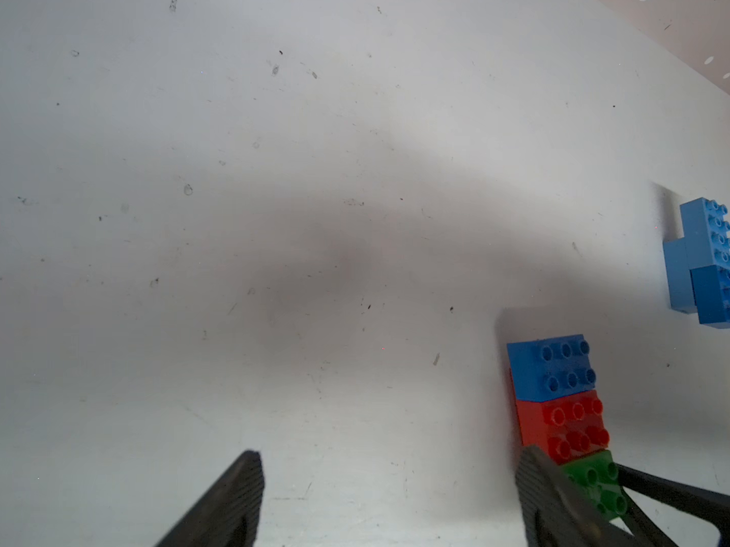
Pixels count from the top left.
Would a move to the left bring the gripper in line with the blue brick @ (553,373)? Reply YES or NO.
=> NO
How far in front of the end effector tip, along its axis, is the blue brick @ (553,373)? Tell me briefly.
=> 9.6 cm.
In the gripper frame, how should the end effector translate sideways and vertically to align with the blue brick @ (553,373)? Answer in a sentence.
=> Move 10.1 cm right and 5.9 cm down.
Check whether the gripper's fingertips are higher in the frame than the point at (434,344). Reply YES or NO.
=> NO.
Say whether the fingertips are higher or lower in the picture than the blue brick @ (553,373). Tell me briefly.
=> The fingertips are lower in the picture.
